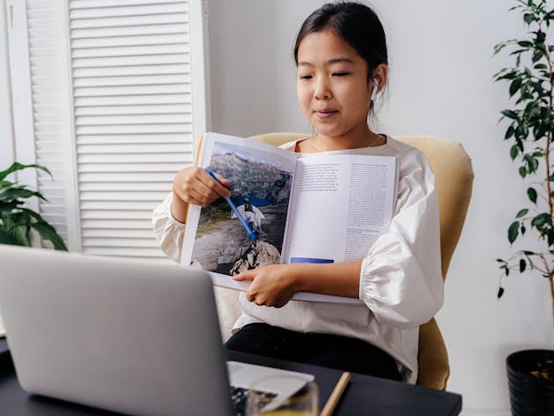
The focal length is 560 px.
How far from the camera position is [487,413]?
6.27 ft

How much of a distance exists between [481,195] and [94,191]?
131 cm

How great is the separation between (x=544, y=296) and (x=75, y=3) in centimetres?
183

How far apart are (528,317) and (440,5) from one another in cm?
106

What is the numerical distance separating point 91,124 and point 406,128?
1.06 meters

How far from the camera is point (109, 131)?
1.89 metres

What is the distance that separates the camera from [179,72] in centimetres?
180

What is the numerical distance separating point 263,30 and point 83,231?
0.93 m

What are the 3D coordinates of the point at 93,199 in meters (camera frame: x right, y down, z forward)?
(-0.63, -0.03, 1.94)

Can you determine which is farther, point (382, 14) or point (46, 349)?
point (382, 14)

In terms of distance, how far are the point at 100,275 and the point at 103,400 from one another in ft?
0.50

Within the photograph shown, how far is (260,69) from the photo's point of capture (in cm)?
190

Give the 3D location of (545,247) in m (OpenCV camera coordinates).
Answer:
(0.88, 0.13, 1.79)

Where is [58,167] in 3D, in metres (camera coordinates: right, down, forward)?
(-0.76, -0.14, 1.97)

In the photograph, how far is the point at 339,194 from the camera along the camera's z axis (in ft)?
3.24

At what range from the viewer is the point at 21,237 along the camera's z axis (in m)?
1.90

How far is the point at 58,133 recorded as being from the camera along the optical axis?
76.7 inches

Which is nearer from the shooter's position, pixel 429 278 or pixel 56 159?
pixel 429 278

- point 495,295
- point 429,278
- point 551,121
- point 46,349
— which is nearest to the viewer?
point 46,349

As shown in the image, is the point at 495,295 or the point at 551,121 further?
the point at 495,295

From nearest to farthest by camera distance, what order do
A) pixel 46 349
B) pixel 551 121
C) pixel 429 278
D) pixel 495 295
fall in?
pixel 46 349 → pixel 429 278 → pixel 551 121 → pixel 495 295

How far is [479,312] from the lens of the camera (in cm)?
188

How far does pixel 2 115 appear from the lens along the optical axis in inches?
82.2
